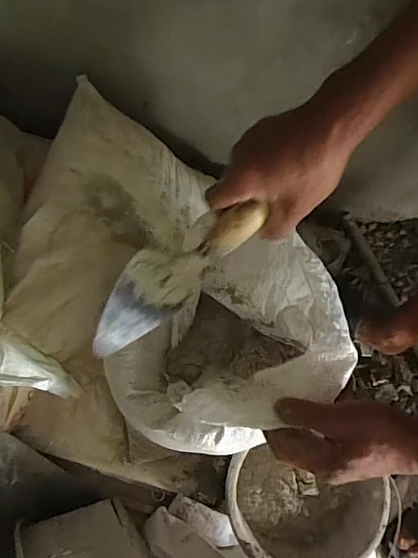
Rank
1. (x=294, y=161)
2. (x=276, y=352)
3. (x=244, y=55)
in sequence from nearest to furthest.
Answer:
(x=294, y=161), (x=276, y=352), (x=244, y=55)

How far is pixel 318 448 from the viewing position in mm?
402

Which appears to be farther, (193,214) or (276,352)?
(193,214)

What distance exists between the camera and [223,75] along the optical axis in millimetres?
758

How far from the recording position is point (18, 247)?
0.678 m

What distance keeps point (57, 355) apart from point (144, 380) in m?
0.230

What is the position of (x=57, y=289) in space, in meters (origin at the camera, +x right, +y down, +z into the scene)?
(-0.247, 0.019, 0.710)

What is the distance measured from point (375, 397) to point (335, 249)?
314mm

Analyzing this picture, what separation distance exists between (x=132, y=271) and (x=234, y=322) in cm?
22.4

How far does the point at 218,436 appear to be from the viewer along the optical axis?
50.5 centimetres

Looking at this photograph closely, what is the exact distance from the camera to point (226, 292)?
0.598 m

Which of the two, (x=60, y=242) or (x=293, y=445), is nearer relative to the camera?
(x=293, y=445)

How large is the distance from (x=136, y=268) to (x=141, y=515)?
56.4cm

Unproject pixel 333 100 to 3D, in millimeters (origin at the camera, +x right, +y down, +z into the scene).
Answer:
(93, -136, 383)

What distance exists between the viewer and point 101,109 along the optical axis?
0.749 m

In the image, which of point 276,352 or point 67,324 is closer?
point 276,352

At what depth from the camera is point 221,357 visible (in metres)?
0.615

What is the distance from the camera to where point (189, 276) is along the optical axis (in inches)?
18.18

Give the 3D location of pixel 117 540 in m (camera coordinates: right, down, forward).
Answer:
(-0.141, 0.402, 0.649)

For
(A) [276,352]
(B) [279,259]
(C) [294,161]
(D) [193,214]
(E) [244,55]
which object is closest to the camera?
(C) [294,161]

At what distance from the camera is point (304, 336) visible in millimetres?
536

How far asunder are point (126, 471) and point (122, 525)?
116mm

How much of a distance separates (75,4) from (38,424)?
66.8 cm
